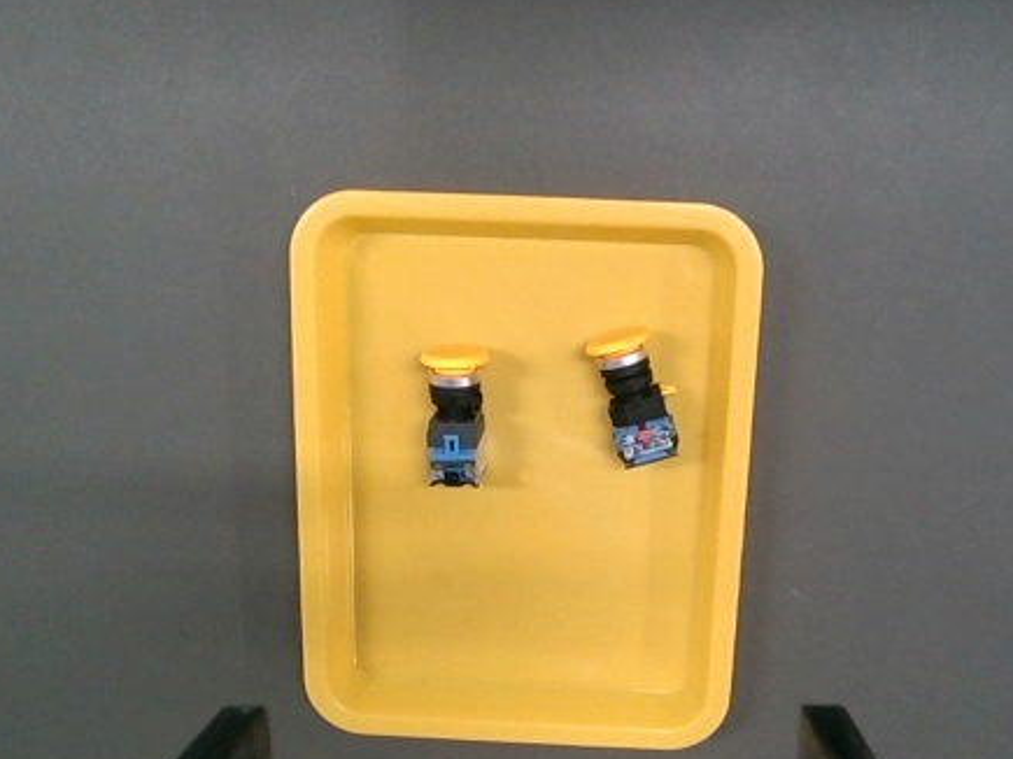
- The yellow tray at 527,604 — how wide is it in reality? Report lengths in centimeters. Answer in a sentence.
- The width of the yellow tray at 527,604 is 26.5 cm.
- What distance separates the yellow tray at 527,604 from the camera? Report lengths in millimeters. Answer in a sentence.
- The camera is separated from the yellow tray at 527,604 by 578 mm.
